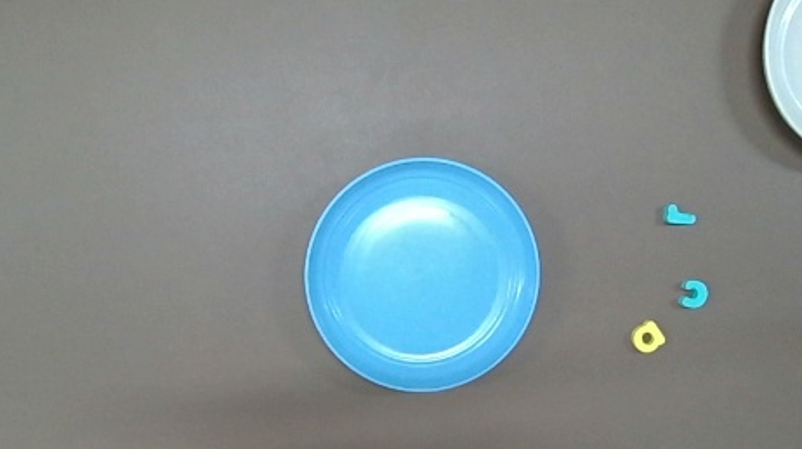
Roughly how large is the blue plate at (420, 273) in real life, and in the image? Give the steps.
Physical size: about 19.8 cm
Edge pixels: (339, 357), (506, 191)
Apparent size = sqrt((506 - 339)^2 + (357 - 191)^2) = 235 px
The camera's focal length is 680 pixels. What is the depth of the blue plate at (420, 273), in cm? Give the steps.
Depth = focal length * physical size / apparent size = 680 * 19.8 / 235 = 57.3 cm
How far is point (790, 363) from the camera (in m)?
0.604
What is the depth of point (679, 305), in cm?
59.7
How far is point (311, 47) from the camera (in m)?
0.565
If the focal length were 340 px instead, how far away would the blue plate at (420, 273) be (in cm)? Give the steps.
Depth = focal length * physical size / apparent size = 340 * 19.8 / 235 = 28.6 cm
